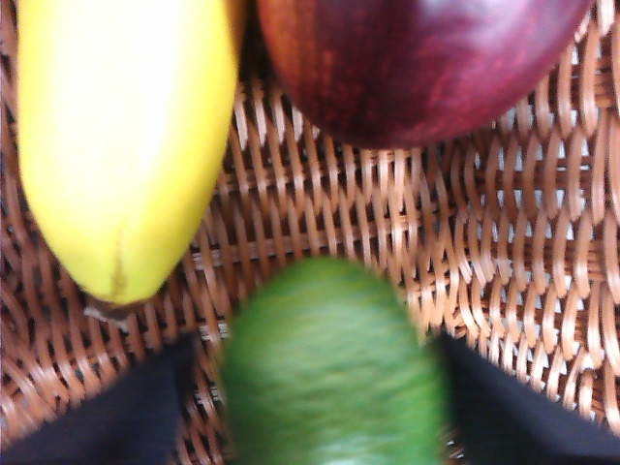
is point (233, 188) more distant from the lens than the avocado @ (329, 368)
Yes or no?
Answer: yes
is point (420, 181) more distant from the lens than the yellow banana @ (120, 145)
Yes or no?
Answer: yes
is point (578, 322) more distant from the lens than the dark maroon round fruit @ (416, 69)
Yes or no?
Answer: yes
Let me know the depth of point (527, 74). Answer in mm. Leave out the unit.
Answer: 78
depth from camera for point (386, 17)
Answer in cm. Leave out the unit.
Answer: 7.0
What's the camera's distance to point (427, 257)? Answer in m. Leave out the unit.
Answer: 0.143
